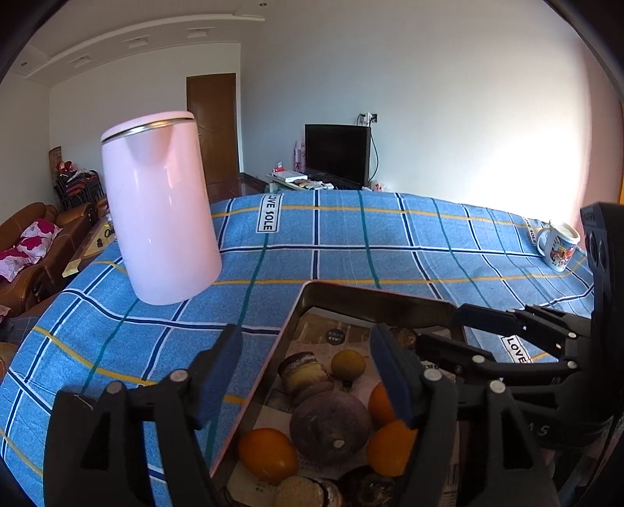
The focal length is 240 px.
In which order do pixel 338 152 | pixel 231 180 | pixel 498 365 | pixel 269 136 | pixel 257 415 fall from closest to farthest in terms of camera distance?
pixel 498 365
pixel 257 415
pixel 338 152
pixel 269 136
pixel 231 180

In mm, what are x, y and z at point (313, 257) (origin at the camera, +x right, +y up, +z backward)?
(12, 14, -341)

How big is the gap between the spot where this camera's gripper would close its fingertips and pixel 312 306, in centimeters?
11.1

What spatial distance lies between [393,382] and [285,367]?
0.337 feet

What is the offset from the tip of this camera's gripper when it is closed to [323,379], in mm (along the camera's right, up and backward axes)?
(13, -42, -20)

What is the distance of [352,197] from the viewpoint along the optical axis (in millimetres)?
406

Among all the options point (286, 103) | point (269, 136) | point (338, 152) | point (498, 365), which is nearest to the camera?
point (498, 365)

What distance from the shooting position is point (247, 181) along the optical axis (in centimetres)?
391.2

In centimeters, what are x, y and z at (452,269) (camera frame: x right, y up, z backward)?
(22.6, -0.4, -31.8)

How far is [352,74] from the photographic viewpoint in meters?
1.42

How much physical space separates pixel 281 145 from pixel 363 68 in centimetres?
158.2

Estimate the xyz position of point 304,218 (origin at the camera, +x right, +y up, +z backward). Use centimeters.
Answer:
(-0.1, 7.8, -38.3)

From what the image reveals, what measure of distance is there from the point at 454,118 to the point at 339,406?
4.946 feet

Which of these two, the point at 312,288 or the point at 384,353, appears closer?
the point at 384,353

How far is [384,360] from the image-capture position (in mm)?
93

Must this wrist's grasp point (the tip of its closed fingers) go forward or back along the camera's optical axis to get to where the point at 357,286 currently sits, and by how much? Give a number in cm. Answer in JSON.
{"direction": "forward", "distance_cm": 8.4}

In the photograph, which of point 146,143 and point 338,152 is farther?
point 338,152

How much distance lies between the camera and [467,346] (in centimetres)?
10.8

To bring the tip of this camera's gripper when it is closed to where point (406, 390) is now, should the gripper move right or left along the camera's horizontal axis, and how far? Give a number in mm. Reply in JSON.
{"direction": "right", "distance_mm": 35}

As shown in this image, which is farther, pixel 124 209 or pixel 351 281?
pixel 351 281

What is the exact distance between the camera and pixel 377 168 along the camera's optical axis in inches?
63.77

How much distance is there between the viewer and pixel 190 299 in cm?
26.7

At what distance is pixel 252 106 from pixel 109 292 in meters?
3.88

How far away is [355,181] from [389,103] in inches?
25.68

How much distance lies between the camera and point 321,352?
0.20 metres

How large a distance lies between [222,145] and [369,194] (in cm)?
420.1

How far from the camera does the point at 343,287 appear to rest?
0.716 ft
